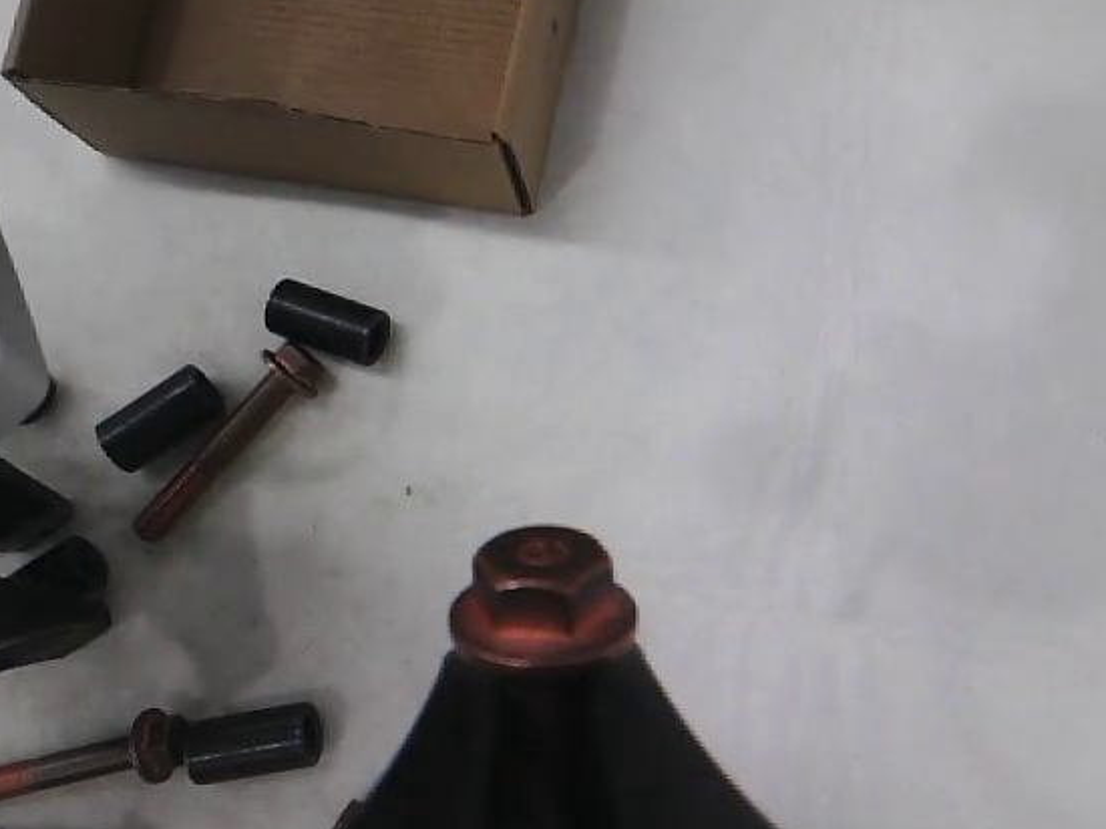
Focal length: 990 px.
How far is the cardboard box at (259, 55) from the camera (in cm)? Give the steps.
Physical size ≈ 15.2 cm
Opposite edges: (15, 21), (558, 98)
Apparent size = sqrt((558 - 15)^2 + (98 - 21)^2) = 548 px
Distance from the camera = focal length * physical size / apparent size = 990 * 15.2 / 548 = 27.5 cm
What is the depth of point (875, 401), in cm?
27.9
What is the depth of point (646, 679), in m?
0.105
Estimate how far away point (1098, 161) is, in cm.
28.4
